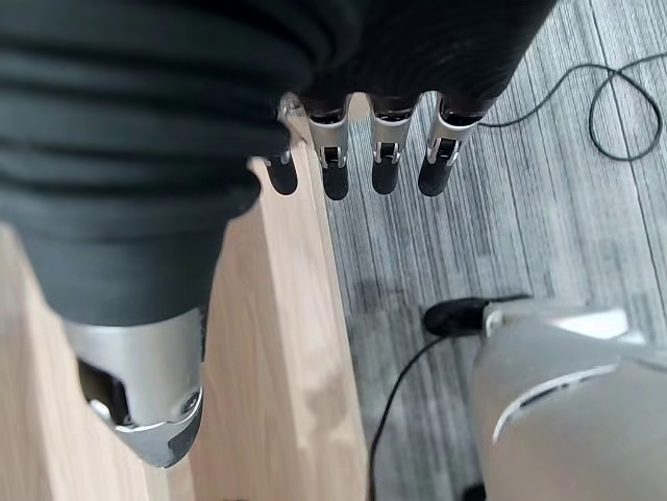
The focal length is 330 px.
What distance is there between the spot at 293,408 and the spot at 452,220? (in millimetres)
449 mm
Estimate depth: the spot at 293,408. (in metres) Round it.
0.60 m
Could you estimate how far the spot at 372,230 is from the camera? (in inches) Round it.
25 in
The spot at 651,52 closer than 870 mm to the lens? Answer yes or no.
yes
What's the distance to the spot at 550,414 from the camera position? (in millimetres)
170 mm
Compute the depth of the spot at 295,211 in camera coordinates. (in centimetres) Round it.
62 cm
